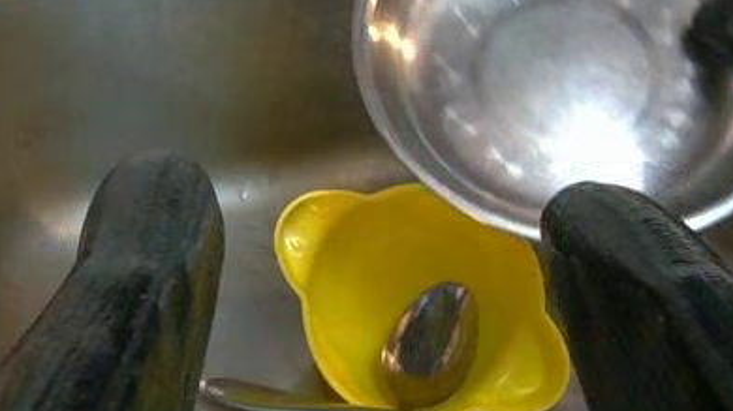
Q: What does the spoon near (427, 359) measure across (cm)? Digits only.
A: 3.7
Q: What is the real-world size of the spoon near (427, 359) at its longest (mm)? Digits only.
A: 60
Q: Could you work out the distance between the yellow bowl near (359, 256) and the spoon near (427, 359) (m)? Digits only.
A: 0.055
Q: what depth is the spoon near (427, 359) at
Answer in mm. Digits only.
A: 335
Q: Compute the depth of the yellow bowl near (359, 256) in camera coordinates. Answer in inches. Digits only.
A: 13.4
